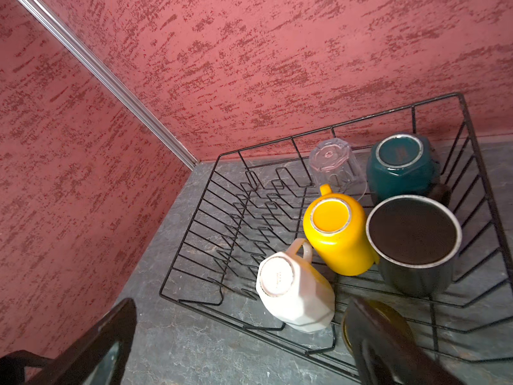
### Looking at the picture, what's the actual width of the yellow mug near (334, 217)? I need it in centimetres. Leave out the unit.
7

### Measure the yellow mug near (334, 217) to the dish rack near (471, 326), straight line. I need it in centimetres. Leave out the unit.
18

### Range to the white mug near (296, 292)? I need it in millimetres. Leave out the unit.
246

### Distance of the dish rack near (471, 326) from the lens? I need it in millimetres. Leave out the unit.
248

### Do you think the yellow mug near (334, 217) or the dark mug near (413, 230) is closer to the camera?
dark mug

